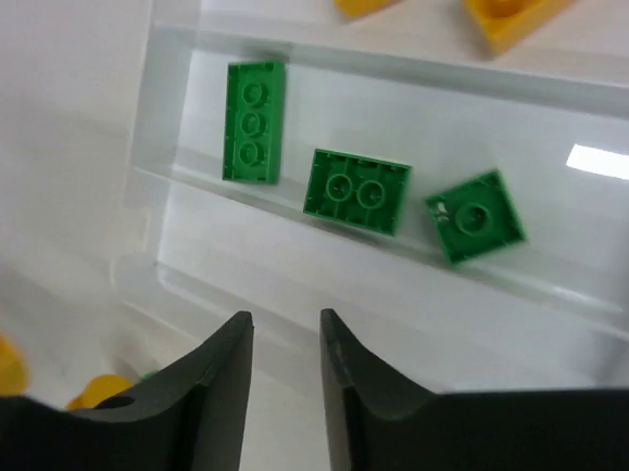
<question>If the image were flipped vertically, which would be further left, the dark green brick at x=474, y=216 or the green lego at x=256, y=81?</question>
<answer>The green lego</answer>
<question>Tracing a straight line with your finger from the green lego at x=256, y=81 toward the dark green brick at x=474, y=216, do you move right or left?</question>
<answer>Right</answer>
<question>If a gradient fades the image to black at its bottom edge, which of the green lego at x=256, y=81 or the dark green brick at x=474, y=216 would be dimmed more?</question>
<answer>The dark green brick</answer>
